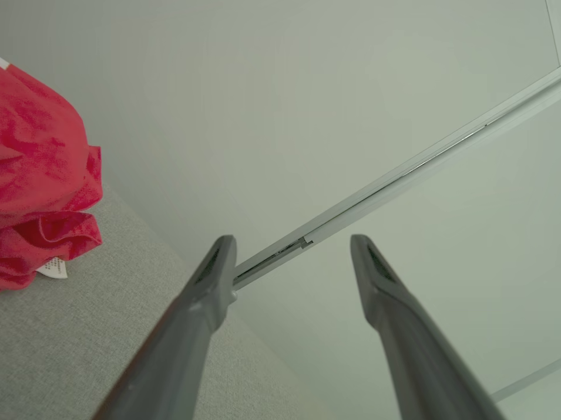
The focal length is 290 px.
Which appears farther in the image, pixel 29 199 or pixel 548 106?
pixel 548 106

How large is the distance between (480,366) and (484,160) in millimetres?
758

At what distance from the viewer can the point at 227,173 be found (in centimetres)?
68.5

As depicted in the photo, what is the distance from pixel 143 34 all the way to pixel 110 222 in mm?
439

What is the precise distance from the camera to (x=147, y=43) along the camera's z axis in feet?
1.919

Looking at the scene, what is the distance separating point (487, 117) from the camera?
67.0 centimetres

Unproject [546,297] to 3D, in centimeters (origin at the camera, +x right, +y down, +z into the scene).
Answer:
(88.4, 29.1, 86.9)

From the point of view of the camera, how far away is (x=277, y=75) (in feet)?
2.034

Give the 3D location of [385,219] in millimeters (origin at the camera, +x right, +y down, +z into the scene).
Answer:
(278, 26, 750)

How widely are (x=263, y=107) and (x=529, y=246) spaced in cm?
86.3

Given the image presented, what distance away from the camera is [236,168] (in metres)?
0.682

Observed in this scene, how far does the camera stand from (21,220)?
0.582 ft

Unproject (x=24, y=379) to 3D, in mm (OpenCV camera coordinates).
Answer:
(-153, 101, 169)

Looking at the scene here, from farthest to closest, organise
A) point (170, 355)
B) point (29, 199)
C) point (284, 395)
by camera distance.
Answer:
point (284, 395), point (29, 199), point (170, 355)

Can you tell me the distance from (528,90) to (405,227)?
441 millimetres

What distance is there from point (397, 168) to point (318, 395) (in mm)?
804

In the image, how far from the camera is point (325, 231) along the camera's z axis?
753mm

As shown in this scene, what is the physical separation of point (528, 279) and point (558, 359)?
1.530 feet

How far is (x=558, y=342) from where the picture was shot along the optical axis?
944 mm

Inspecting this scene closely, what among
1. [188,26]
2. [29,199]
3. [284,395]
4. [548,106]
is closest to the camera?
[29,199]

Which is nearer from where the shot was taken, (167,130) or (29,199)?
(29,199)

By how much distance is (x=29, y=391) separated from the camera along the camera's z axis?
167mm

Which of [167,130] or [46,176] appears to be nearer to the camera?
[46,176]
